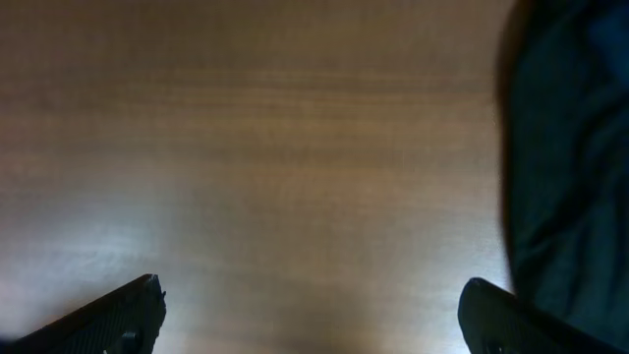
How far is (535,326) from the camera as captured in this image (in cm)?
6.5

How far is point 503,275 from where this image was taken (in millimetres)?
287

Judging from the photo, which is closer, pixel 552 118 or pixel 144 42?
pixel 552 118

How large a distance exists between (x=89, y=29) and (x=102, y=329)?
0.408 metres

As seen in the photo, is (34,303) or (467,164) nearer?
(467,164)

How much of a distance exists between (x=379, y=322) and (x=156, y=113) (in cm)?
32.1

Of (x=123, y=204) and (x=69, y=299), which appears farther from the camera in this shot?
(x=69, y=299)

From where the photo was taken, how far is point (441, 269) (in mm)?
298

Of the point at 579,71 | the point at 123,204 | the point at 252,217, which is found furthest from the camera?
the point at 123,204

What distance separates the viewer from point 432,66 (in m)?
0.286

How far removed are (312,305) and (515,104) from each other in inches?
10.34

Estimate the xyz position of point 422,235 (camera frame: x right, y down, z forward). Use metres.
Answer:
(0.104, 0.056, 0.299)

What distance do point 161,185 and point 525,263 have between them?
14.31 inches

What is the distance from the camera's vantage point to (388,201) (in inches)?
11.94

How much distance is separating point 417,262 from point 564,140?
159mm

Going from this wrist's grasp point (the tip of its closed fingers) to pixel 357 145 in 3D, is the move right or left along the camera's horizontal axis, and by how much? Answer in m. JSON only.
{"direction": "right", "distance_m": 0.044}

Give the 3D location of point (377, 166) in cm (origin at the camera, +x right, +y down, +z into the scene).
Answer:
(6.3, -0.9, 30.3)

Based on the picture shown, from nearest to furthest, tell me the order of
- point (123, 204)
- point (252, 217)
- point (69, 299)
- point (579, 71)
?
point (579, 71)
point (252, 217)
point (123, 204)
point (69, 299)

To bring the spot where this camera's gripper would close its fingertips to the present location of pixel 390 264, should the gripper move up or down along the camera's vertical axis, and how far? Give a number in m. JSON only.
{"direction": "down", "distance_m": 0.050}

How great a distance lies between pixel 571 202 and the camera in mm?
250

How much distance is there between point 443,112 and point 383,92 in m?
0.057

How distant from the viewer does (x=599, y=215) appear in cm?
25.0

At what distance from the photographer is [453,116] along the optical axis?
28.5cm

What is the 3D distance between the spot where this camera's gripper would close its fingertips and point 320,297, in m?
0.248

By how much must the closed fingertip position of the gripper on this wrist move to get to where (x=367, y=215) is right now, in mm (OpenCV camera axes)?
(54, 4, 214)

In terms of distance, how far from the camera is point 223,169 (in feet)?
1.105

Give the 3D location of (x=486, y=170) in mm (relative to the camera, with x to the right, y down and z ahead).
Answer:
(156, -5, 283)
